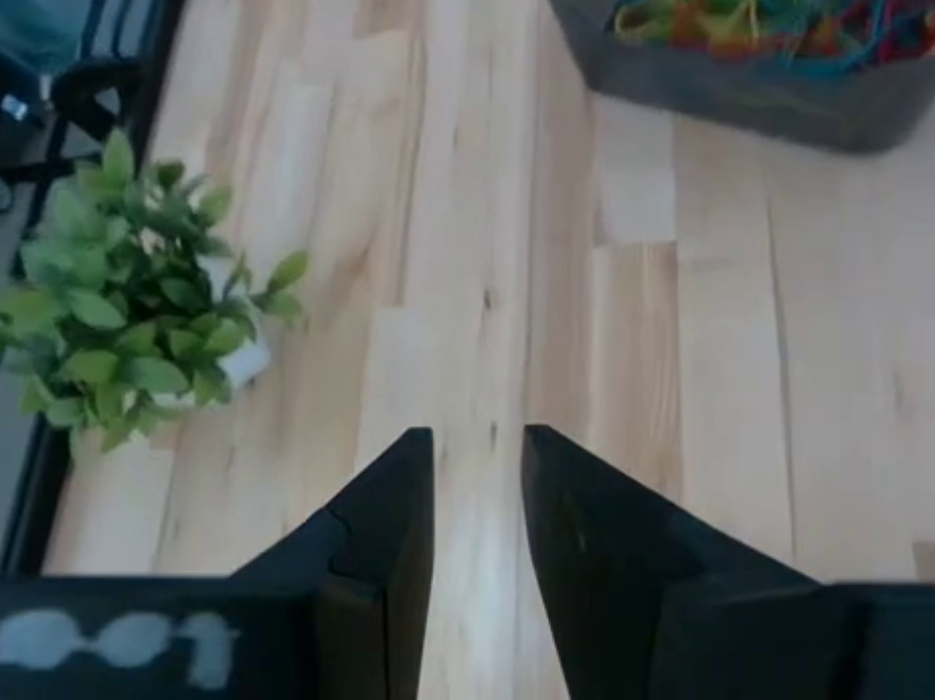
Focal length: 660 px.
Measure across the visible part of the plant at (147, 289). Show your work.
Physical size ≈ 14.9 cm
Opposite edges: (44, 412), (229, 192)
Size in pixels = √((229 - 44)² + (412 - 192)²) = 287 px
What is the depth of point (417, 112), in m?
0.442
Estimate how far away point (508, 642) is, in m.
0.315
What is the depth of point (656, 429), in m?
0.320
